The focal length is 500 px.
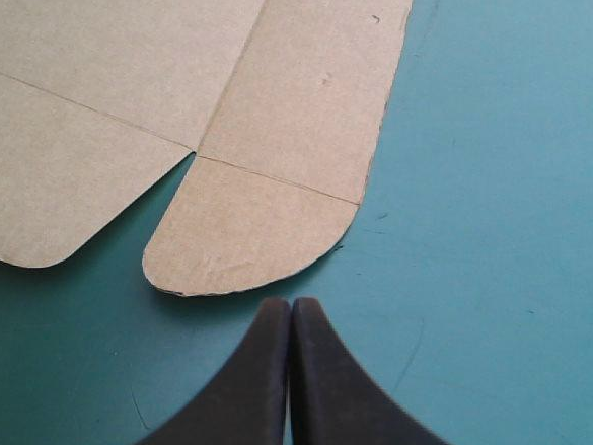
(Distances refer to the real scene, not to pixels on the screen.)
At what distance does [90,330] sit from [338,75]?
0.683ft

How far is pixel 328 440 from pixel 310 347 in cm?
2.9

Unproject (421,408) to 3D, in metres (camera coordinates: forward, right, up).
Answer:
(0.234, 0.056, -0.084)

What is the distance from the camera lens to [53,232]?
0.814 ft

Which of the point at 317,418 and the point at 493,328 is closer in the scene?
the point at 317,418

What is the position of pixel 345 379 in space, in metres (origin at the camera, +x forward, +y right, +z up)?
(0.084, 0.008, -0.026)

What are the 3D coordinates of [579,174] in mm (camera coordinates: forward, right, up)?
(301, 167, 28)

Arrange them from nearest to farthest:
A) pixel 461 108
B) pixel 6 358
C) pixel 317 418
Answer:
1. pixel 317 418
2. pixel 6 358
3. pixel 461 108

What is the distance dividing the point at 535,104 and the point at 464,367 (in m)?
0.180

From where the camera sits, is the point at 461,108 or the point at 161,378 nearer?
the point at 161,378

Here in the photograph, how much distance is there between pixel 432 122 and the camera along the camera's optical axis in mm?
309

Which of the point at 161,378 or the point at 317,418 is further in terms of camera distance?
the point at 161,378

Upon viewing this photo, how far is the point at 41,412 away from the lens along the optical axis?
0.710 feet

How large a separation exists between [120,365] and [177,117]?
0.463 ft

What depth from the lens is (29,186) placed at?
0.260 m

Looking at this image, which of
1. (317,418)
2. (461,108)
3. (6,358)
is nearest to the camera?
(317,418)

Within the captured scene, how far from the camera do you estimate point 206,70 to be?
30.9 cm

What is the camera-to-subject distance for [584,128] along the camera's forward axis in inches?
12.56

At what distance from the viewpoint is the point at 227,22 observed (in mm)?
329

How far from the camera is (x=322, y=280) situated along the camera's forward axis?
0.837ft

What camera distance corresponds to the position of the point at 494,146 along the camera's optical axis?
305 millimetres

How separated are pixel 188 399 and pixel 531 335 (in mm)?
168
